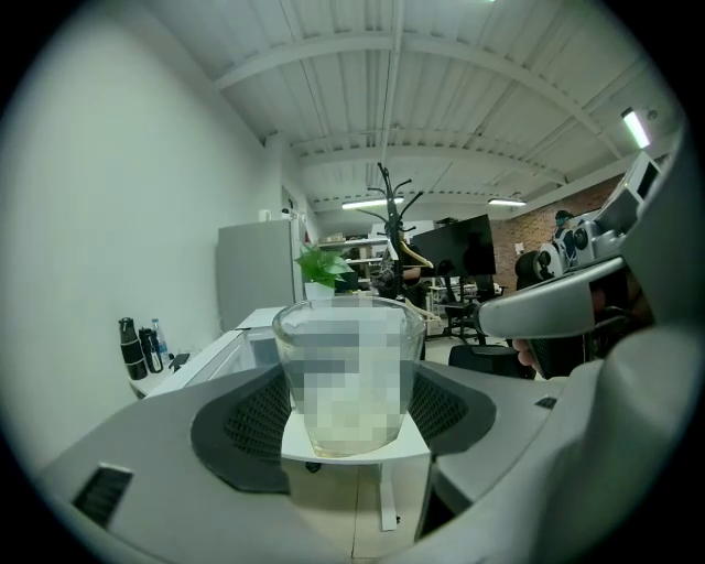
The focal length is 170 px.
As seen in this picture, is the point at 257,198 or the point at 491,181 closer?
the point at 257,198

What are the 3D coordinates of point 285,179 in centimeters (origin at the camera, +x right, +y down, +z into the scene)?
(-72.3, -113.6, 162.0)

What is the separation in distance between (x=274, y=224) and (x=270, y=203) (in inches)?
30.70

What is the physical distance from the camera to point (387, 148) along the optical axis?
192.7 centimetres

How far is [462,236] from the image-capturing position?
1.880 m

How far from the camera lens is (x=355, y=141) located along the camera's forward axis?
1.828 metres

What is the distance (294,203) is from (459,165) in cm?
277.4

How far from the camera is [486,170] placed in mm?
2210

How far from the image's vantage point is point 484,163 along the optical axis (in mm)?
1876

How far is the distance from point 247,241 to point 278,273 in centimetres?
27.4

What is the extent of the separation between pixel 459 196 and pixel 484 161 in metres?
1.547

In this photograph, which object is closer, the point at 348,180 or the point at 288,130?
the point at 288,130

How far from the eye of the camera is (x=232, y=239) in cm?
86.6

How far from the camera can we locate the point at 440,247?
226.3 centimetres

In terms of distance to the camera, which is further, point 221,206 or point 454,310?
point 454,310

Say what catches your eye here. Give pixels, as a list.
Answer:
- cup [348,375]

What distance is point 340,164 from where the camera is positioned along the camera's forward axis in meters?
2.098

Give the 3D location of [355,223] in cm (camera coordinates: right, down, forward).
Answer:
(10.7, -139.0, 388.4)
